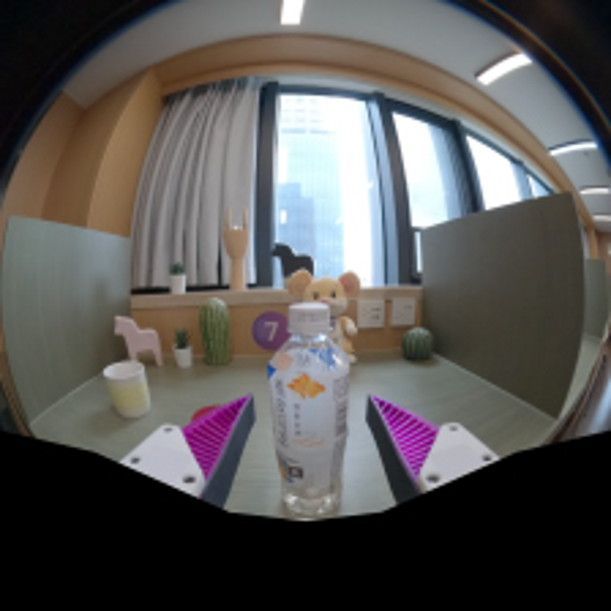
Prompt: What's the range from the camera to the surface at (456, 320)?
Response: 54.6 centimetres

Prompt: Give an estimate of the distance between the surface at (107, 323) and the surface at (456, 320).
Response: 99.1 centimetres

Prompt: Need depth of the surface at (467, 353) from the camera.
Response: 49.3 centimetres

Prompt: camera to the surface at (107, 323) distance pls
Response: 51.6 centimetres

Prompt: Where along the depth axis is the surface at (181, 407), counting from the camera?
Response: 38.3 centimetres

Prompt: So how far away from us is the surface at (331, 241) in this picture?
Response: 132.6 centimetres

